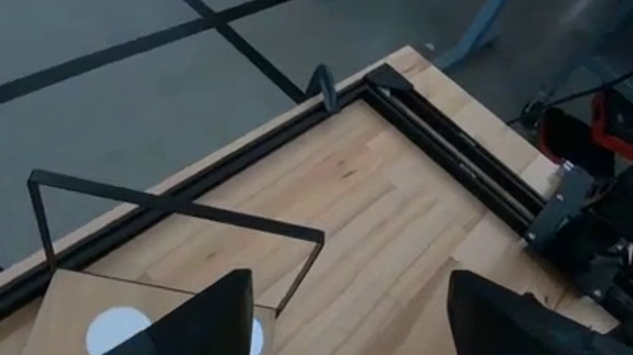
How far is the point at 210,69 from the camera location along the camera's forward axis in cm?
195.1

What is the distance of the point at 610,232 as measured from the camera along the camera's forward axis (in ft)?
1.968

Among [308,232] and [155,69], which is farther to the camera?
[155,69]

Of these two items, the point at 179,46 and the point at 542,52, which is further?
the point at 542,52

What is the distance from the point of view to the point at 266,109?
6.265ft

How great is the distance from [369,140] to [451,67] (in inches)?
72.84

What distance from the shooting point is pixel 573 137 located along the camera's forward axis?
2010 mm

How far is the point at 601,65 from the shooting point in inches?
77.85

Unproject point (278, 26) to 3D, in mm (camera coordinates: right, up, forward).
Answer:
(-171, 675, 2254)

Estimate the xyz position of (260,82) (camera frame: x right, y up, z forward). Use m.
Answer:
(-0.225, 0.376, 1.991)

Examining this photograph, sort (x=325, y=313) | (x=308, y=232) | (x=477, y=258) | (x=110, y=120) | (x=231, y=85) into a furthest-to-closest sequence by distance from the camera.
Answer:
1. (x=231, y=85)
2. (x=110, y=120)
3. (x=477, y=258)
4. (x=325, y=313)
5. (x=308, y=232)

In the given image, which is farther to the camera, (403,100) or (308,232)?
(403,100)

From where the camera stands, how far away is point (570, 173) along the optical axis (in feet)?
2.473

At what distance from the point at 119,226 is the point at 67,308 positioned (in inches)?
4.33

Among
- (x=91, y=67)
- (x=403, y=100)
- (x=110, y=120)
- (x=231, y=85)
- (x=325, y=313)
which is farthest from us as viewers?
(x=231, y=85)

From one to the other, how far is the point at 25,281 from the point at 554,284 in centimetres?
61.6

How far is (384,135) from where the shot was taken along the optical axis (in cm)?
71.6

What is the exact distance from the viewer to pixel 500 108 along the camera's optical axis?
2.314 meters

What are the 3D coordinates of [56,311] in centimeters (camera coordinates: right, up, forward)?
(-21.4, -11.0, 39.4)

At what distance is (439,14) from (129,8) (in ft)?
5.353

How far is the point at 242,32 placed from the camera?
215.1 cm

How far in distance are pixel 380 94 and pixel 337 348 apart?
0.398m

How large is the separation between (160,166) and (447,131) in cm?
111.5
